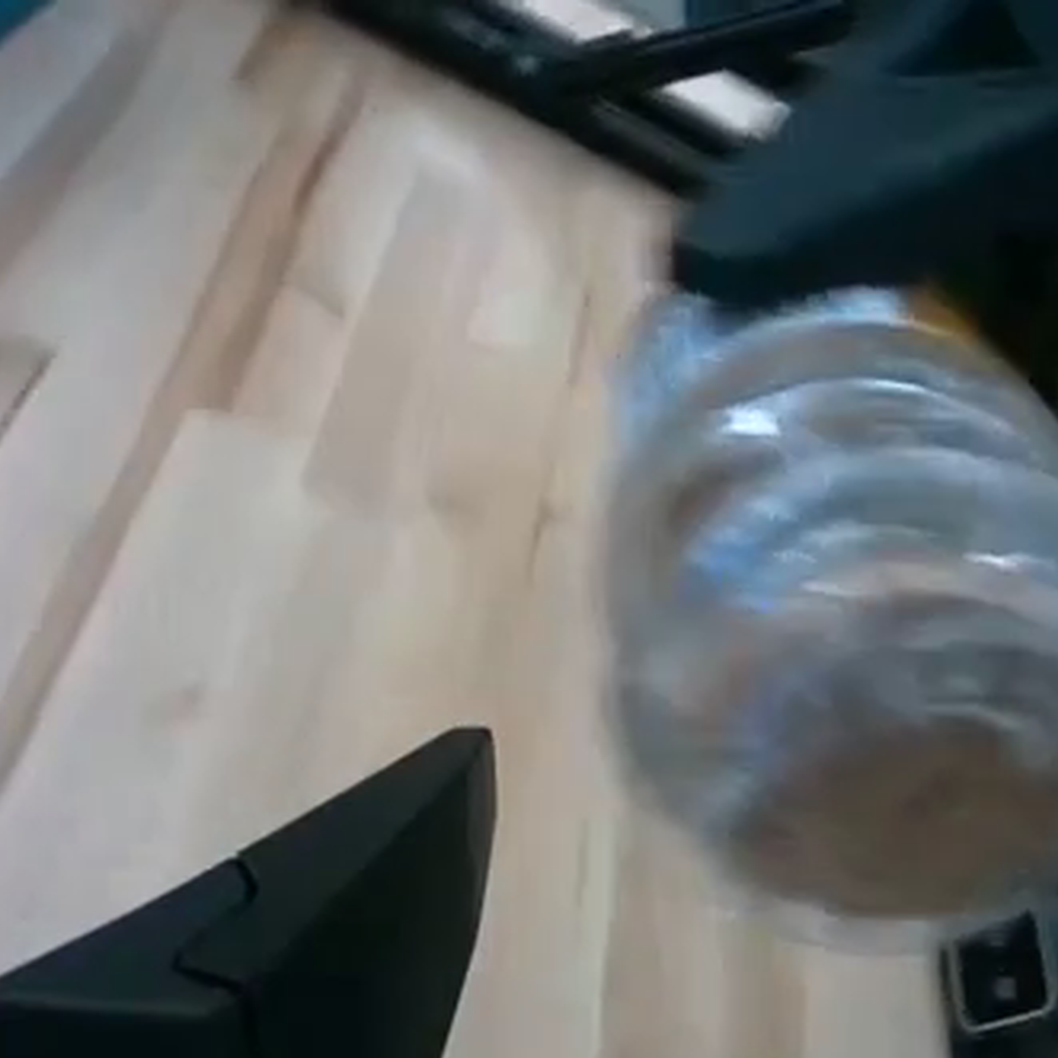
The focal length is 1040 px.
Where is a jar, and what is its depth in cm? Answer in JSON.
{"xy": [880, 624], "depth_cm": 6.3}
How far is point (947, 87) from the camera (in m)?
0.094
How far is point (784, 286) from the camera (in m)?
0.083
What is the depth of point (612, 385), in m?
0.482
